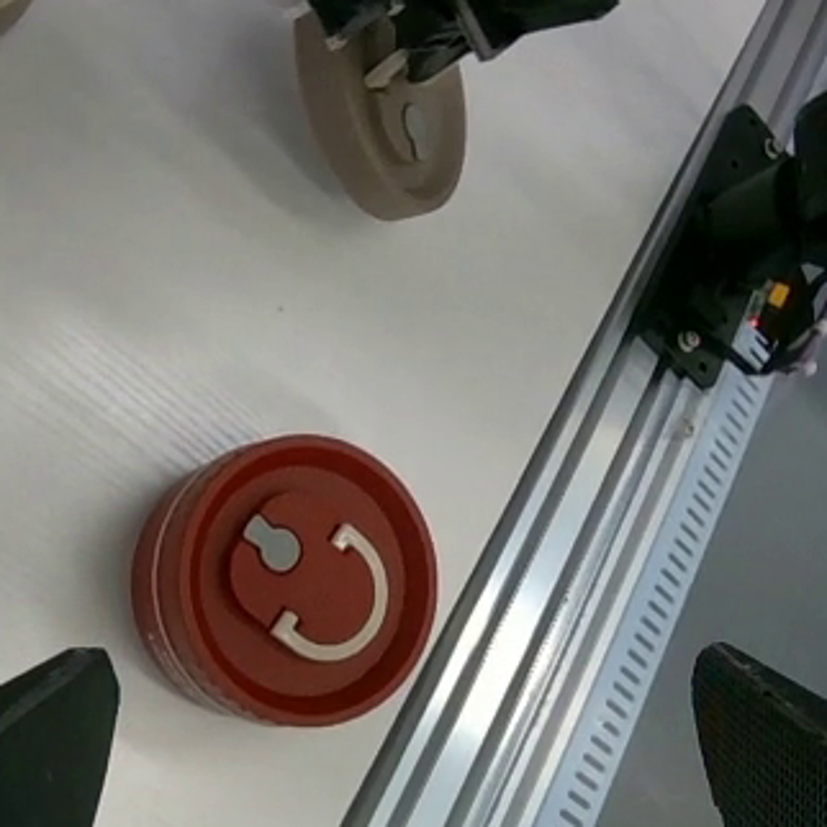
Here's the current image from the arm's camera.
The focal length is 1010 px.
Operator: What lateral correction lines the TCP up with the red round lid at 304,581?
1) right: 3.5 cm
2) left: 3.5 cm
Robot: 2) left: 3.5 cm
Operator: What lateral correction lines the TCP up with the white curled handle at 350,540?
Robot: left: 1.8 cm
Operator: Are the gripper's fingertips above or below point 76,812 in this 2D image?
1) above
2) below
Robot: 1) above
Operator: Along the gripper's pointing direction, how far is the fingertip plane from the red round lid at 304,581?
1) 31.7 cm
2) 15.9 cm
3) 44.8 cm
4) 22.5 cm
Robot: 2) 15.9 cm
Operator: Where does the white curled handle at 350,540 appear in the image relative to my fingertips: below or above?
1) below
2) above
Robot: 2) above
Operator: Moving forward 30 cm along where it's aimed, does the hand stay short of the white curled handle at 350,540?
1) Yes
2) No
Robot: 2) No
